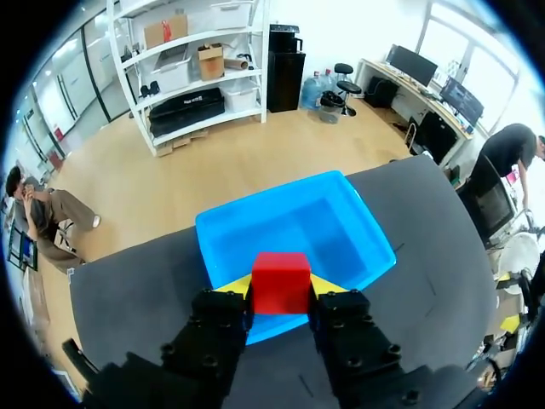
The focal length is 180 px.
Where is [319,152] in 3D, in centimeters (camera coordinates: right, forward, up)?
(32.8, 142.6, 47.2)

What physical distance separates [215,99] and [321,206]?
59.81 inches

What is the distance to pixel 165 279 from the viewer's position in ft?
0.756

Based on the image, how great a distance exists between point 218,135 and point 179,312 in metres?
1.557

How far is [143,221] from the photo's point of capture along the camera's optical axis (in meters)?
1.003

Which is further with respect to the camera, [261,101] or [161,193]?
[261,101]

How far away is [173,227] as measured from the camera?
1004 mm

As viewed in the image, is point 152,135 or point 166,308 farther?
point 152,135

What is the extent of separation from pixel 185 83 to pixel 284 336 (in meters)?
1.470

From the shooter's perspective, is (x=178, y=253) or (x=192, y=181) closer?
(x=178, y=253)

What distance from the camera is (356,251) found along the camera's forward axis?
273mm

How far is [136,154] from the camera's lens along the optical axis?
1333 millimetres

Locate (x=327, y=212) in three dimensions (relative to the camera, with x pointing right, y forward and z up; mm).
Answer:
(82, 306, -7)

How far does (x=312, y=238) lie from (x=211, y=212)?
159 mm

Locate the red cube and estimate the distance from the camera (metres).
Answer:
[281,277], 0.096 metres

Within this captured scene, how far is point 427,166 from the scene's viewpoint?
428 millimetres

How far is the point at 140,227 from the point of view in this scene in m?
0.979

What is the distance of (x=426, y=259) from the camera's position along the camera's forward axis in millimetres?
274
